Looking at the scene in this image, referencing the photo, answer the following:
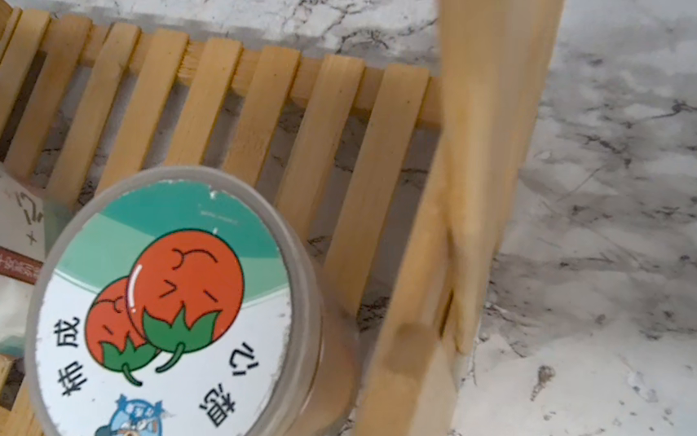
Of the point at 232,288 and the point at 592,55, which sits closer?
the point at 232,288

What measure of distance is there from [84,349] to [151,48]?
0.619ft

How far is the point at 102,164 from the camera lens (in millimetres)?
280

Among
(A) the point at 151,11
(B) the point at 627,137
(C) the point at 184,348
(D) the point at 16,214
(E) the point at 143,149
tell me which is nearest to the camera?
(C) the point at 184,348

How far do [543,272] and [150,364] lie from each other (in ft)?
0.52

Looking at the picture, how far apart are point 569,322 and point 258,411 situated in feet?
0.47

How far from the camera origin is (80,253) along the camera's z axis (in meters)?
0.15

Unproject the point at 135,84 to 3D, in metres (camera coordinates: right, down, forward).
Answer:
(-0.115, -0.066, 0.292)

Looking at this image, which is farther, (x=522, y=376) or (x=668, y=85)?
(x=668, y=85)

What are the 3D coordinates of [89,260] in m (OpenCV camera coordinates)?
(-0.072, 0.011, 0.145)

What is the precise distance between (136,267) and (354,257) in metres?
0.10

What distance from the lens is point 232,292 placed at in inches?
5.36

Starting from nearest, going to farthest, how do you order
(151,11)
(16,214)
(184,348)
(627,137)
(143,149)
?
(184,348), (16,214), (627,137), (143,149), (151,11)

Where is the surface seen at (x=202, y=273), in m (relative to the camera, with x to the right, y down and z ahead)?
(-0.038, 0.014, 0.139)

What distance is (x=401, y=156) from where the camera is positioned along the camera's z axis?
0.782ft

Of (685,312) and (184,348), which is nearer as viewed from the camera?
(184,348)

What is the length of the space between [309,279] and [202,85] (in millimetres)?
162

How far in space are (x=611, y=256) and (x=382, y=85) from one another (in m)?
0.11

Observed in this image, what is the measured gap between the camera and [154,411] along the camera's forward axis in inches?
5.08

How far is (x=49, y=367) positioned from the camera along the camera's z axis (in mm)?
137

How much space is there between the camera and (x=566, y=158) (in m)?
0.24

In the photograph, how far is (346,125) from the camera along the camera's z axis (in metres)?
0.25

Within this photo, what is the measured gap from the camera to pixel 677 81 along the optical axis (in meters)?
0.24
